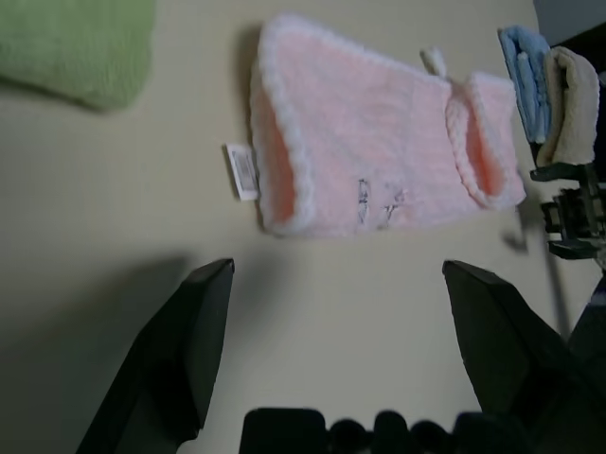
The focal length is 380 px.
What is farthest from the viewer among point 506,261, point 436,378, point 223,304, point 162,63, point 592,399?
point 506,261

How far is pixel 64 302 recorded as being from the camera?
11.1cm

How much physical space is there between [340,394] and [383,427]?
0.131 metres

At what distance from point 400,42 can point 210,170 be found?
229 mm

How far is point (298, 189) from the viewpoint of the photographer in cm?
15.3

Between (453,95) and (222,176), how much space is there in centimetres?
24.8

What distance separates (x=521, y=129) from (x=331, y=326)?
49.8 centimetres

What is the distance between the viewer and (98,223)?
12.2 centimetres

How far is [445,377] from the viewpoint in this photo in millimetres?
254

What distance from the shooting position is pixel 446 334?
266 mm

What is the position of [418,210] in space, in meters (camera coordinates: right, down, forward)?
(0.078, -0.014, 0.250)

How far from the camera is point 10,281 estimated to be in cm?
10.3

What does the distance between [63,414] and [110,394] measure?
58 mm

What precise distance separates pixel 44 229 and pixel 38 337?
0.103ft

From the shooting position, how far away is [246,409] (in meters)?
0.147

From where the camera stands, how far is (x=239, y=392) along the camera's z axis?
0.145 m

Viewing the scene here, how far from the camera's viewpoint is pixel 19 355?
102mm

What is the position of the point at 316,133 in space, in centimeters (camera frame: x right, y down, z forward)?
(0.6, -4.5, 17.1)

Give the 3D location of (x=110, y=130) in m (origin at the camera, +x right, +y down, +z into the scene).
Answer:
(-0.068, -0.036, 0.130)

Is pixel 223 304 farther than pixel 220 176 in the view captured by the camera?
No

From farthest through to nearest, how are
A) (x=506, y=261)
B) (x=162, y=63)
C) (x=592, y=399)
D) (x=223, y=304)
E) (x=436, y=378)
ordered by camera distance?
(x=506, y=261) → (x=436, y=378) → (x=162, y=63) → (x=223, y=304) → (x=592, y=399)

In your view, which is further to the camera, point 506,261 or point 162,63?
point 506,261
